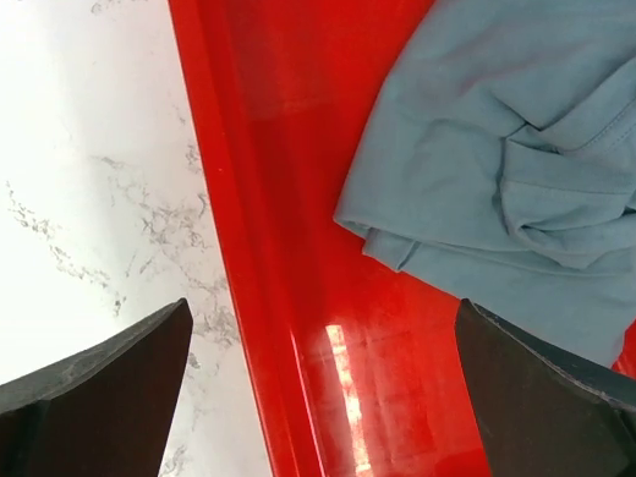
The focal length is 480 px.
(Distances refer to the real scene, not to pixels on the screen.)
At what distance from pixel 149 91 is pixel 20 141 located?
0.081 m

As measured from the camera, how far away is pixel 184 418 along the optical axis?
0.291 meters

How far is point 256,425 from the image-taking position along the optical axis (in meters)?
0.295

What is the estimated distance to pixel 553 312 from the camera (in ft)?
0.962

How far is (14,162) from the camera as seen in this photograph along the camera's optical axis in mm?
282

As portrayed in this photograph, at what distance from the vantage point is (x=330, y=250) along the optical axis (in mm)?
297

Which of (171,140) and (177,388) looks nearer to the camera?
(177,388)

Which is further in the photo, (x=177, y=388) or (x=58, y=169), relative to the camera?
(x=58, y=169)

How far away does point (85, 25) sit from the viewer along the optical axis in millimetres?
286

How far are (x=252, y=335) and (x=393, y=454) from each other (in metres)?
0.148

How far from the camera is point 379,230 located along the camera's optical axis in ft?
0.932

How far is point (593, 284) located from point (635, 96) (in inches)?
4.44

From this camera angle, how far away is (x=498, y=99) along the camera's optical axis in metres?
0.261

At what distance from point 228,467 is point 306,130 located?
0.703ft

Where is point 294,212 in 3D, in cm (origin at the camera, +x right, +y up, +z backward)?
(-1.4, 1.6, -29.4)

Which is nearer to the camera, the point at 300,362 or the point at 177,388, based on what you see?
the point at 177,388

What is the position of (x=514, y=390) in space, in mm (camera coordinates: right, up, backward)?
(43, -34, -103)

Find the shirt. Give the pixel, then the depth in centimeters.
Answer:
(526, 162), 27.0 centimeters
